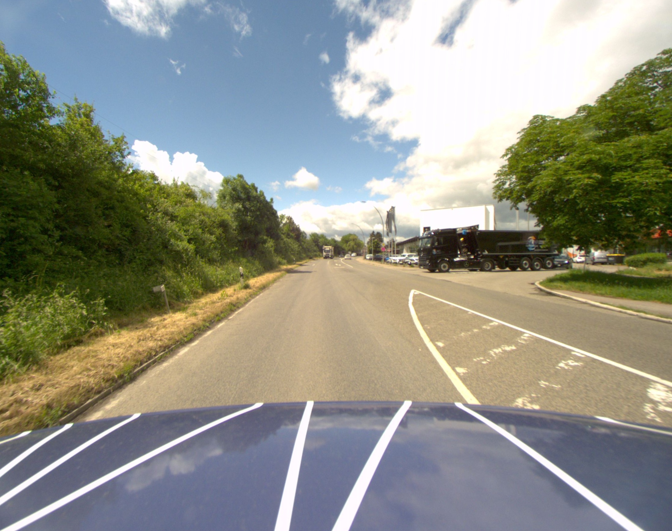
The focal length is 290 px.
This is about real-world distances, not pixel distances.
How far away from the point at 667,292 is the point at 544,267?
1856 centimetres

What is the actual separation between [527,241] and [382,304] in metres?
23.8

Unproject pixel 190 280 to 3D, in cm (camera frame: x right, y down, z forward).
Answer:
(-593, 60, 1120)

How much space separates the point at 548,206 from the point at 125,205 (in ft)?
59.5

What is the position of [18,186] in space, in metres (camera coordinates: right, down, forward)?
(-7.62, -1.87, 6.18)

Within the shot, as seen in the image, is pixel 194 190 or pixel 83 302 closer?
pixel 83 302

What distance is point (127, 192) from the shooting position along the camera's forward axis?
34.2ft

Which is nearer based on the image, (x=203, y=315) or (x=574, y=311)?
(x=203, y=315)

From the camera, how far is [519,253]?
26.8 meters

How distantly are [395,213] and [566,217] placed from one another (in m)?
33.1

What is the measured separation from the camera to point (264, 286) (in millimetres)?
13584

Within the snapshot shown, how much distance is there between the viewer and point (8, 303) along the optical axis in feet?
16.3

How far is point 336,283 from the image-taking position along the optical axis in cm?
1617

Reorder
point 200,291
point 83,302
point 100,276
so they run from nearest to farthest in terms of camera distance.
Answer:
point 83,302
point 100,276
point 200,291

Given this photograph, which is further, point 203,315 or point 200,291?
point 200,291

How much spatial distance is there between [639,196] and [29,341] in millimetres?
16700

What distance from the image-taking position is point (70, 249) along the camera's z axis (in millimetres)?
8139

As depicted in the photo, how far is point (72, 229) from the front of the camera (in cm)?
823

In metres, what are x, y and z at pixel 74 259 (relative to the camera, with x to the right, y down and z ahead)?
(-7.66, -0.16, 7.75)

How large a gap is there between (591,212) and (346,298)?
10785mm

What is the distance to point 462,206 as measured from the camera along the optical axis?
60303 mm

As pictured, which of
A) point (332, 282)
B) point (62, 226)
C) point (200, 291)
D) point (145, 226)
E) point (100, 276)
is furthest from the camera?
point (332, 282)

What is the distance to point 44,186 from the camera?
288 inches
